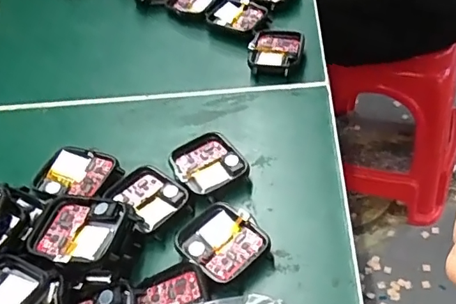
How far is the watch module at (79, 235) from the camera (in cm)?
24.0
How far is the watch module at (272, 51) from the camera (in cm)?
35.3
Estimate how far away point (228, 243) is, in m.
0.248
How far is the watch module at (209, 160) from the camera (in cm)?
28.8
